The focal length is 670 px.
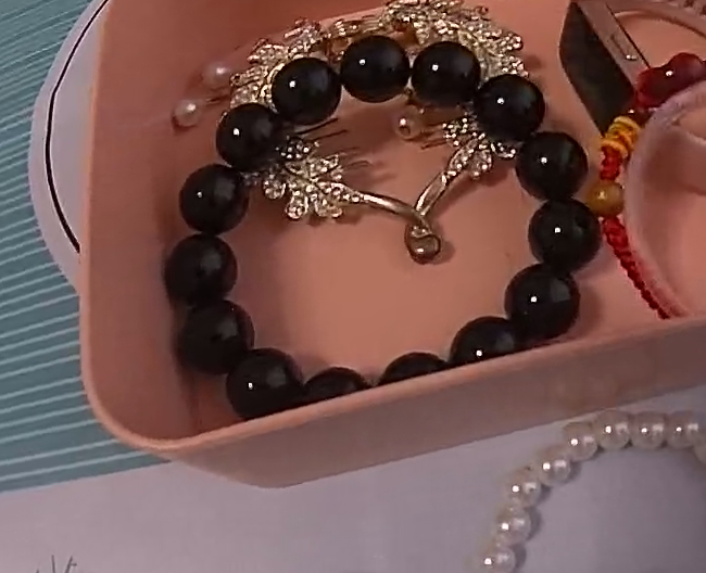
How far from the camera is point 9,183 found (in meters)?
0.198

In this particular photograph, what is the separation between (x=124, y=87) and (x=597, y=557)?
0.152m

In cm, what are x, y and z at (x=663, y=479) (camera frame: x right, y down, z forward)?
(6.7, 4.0, 12.9)

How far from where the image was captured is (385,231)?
161 mm

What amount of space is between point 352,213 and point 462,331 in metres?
0.045

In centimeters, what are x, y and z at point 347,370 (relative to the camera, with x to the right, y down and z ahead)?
(-0.1, 1.7, 13.9)

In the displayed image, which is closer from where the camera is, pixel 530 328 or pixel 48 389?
pixel 530 328

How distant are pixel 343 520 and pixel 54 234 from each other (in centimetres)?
11.9

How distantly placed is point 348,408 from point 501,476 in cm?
5.5

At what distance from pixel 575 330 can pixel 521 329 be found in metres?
0.017

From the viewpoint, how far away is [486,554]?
0.129 m

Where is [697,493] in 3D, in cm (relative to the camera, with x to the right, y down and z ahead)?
(7.4, 4.3, 12.6)

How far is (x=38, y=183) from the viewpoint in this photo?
0.638ft

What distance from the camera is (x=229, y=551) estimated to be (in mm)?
139

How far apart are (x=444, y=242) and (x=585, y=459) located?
0.060m

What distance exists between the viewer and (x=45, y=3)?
9.36 inches

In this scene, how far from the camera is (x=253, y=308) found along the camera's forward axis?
0.522ft

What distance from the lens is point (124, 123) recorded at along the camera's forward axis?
5.77 inches

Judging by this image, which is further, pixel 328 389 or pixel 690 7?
pixel 690 7

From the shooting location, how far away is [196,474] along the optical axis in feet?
0.485

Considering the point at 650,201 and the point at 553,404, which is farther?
the point at 650,201
